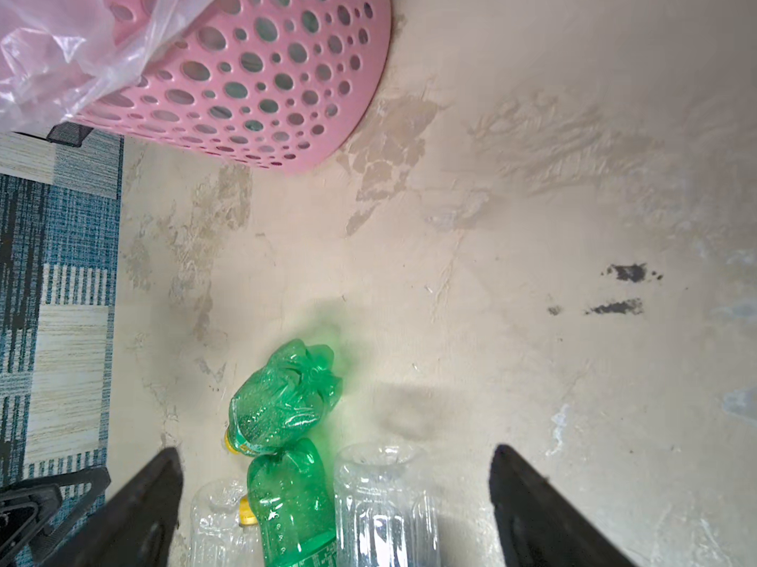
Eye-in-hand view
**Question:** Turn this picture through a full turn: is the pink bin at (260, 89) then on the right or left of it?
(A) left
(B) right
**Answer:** (A) left

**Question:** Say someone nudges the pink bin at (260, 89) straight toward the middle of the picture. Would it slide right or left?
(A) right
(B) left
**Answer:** (A) right

